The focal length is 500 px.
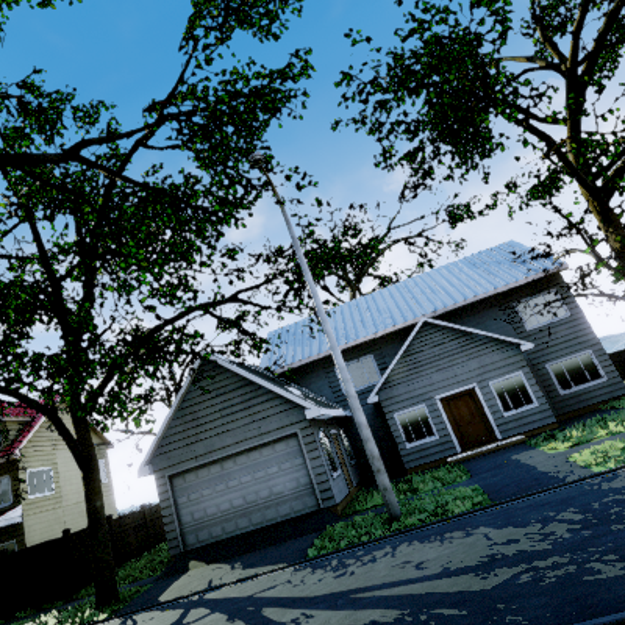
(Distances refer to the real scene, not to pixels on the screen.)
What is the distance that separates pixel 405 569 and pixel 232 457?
9880mm

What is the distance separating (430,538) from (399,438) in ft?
36.0

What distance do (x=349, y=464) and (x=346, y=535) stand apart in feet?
29.2

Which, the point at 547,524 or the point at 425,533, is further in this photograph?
the point at 425,533

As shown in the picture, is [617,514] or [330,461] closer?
[617,514]

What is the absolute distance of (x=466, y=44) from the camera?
361 inches

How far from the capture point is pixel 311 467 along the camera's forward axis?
1741 centimetres

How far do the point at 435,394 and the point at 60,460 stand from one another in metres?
20.9

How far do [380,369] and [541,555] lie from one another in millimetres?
17654

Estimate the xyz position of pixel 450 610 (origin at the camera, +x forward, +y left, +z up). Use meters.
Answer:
(6.88, -1.63, -3.58)

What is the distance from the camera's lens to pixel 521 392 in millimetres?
21421

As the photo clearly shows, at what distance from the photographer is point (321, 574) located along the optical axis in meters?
10.9

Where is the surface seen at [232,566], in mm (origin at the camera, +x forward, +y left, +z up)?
(14669, 2339, -6890)

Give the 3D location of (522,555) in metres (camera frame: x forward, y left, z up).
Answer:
(8.10, -2.95, -3.41)

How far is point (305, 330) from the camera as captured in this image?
97.4 ft

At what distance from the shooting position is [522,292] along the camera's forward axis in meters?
24.9

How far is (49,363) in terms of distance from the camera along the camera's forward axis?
41.8 feet

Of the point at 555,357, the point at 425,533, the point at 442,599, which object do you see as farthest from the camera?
the point at 555,357

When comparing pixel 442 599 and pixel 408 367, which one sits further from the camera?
pixel 408 367

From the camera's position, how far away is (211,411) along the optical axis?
18.4m

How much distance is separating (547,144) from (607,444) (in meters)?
7.92

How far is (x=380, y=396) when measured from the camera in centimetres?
2233

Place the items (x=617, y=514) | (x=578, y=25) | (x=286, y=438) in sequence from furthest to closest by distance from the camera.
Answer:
1. (x=286, y=438)
2. (x=578, y=25)
3. (x=617, y=514)
